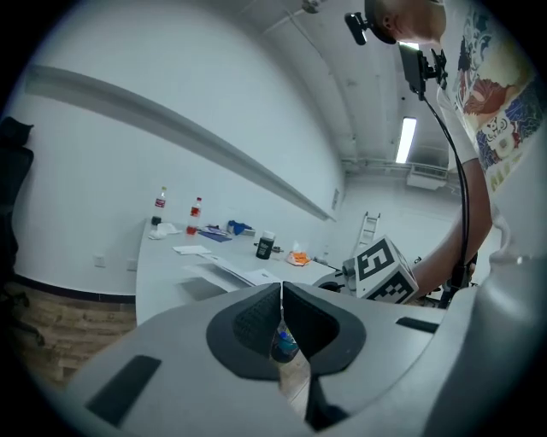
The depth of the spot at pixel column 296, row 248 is 82.3 centimetres.
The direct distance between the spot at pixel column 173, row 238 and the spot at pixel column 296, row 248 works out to 70.9 centimetres.
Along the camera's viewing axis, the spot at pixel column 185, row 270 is 33.8 centimetres out.
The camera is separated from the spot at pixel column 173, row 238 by 55.4 centimetres.
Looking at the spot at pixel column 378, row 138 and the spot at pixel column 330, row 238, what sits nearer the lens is the spot at pixel column 378, row 138.
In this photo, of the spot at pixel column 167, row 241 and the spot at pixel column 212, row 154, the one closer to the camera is the spot at pixel column 167, row 241.
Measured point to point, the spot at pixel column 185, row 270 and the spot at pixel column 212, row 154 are 103.0 centimetres apart.
